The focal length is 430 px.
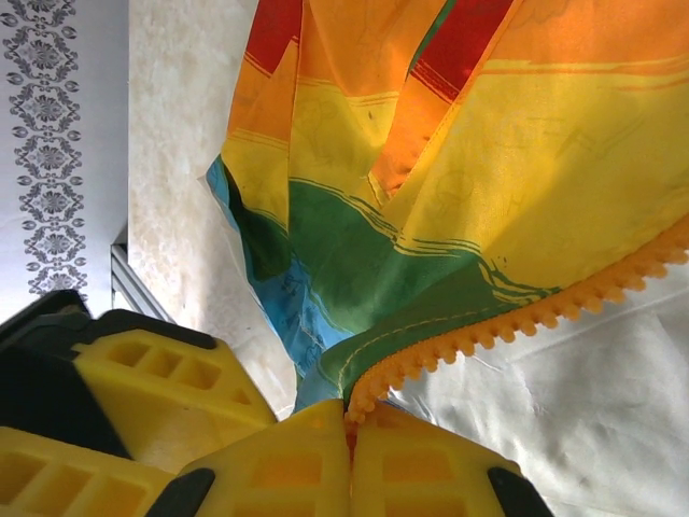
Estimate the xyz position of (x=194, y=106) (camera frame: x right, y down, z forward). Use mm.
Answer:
(-132, -137, 368)

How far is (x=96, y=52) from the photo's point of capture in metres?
0.518

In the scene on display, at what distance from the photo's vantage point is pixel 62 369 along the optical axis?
0.120 meters

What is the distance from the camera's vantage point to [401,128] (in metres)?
0.185

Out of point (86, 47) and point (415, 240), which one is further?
point (86, 47)

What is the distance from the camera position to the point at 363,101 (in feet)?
0.658

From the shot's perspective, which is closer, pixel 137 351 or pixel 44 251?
pixel 137 351

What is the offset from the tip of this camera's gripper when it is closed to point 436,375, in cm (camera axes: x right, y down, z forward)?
(4.4, 1.9, 11.3)

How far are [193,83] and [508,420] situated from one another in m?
0.353

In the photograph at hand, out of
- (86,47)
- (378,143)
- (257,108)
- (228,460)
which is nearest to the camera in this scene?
(228,460)

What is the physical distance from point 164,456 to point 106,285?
1.960 ft

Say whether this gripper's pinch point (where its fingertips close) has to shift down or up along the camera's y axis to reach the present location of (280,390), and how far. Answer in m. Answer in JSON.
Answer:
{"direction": "down", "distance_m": 0.061}

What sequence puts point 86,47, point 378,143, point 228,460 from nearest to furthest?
point 228,460 < point 378,143 < point 86,47

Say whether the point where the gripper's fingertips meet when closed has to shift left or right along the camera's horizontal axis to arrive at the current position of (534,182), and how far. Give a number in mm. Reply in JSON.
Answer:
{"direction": "right", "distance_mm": 58}

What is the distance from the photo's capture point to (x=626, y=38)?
0.351 feet

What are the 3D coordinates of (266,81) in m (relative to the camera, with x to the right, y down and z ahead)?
(-0.048, -0.111, 0.258)

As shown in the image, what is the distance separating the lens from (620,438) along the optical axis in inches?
5.92

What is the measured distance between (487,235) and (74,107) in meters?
0.579

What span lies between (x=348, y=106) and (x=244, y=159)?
0.094 m

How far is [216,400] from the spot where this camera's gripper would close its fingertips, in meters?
0.042

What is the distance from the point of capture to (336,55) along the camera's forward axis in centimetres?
20.1

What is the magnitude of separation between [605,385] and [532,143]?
9.0 centimetres

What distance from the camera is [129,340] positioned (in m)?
0.128

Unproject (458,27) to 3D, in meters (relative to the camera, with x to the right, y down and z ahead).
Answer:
(0.043, -0.089, 0.158)

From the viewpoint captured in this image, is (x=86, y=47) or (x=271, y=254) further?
(x=86, y=47)

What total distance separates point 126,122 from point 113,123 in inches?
0.64

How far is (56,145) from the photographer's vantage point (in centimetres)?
53.0
